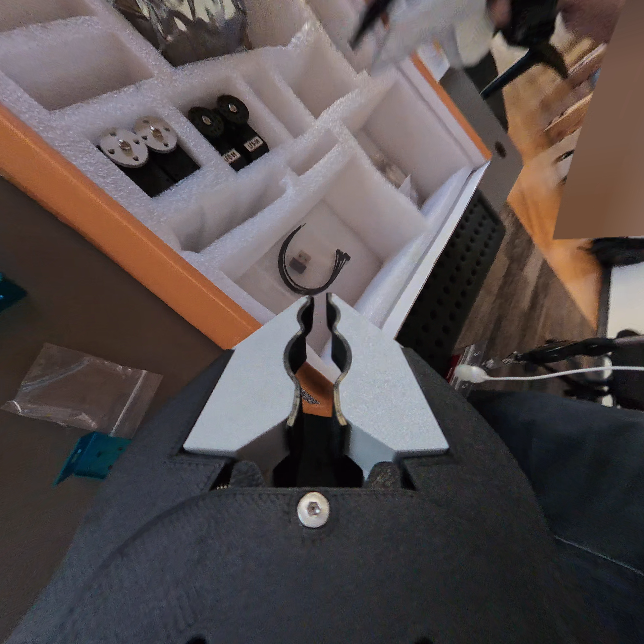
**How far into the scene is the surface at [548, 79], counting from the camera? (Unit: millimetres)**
In this image, the depth of the surface at [548, 79] is roughly 3494mm.

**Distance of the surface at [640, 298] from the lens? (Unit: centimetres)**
From the viewpoint of this photo, the surface at [640, 298] is 236.7cm away.

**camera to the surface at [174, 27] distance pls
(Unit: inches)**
From the viewpoint of this photo, the surface at [174, 27] is 6.6in away.

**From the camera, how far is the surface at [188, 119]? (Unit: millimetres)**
Measured from the camera, the surface at [188, 119] is 163mm away.

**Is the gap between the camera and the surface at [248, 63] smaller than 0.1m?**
no

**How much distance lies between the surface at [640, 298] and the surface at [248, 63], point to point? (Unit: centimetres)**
The real-world distance between the surface at [640, 298] and the surface at [248, 63] is approximately 358.3cm.

